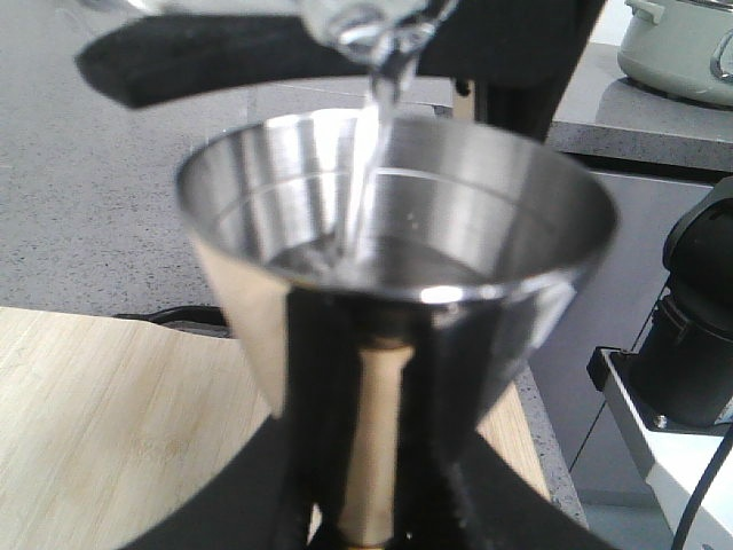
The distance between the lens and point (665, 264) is 15 inches.
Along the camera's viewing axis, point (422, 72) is 4 inches out.
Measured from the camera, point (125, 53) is 3 inches away.
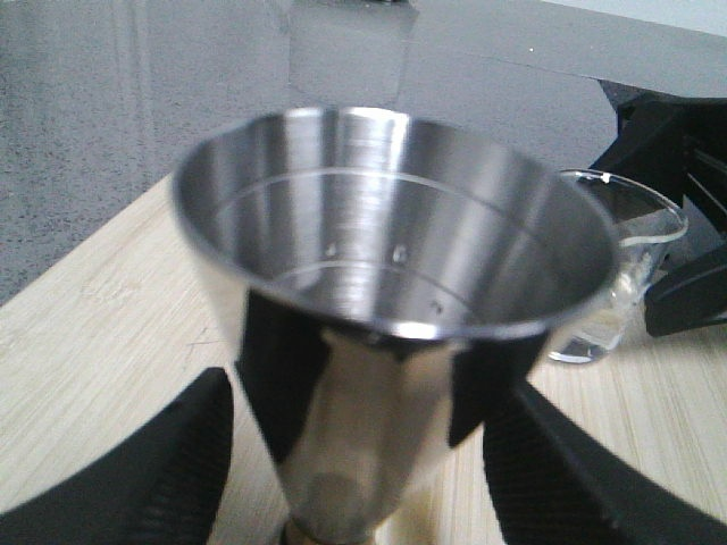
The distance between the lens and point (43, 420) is 6 inches.
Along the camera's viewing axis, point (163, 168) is 13 inches out.
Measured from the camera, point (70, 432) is 6 inches away.
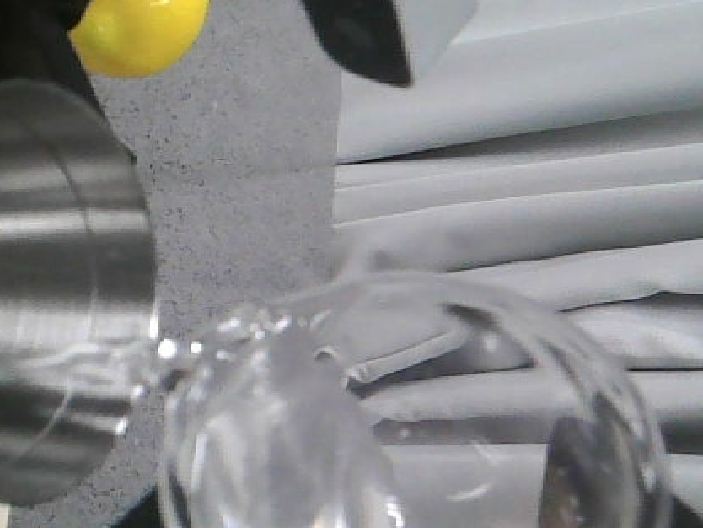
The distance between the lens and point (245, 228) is 21 inches.
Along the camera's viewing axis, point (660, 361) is 21 inches out.
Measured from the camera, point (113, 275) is 5 inches away.
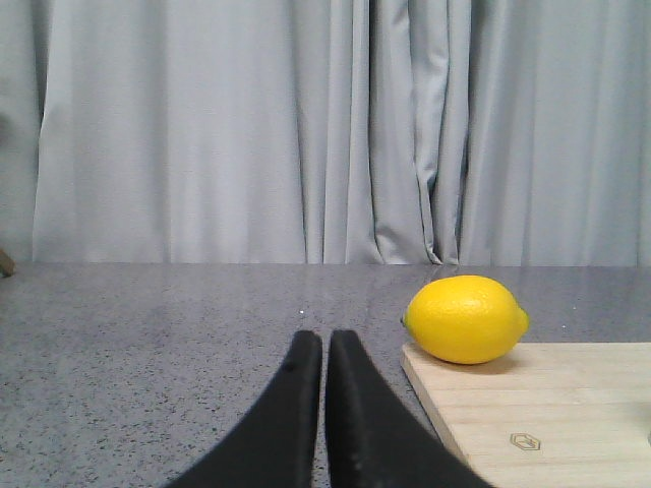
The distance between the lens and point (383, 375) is 16 inches.
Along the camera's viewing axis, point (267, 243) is 28 inches out.
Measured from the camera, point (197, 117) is 27 inches away.
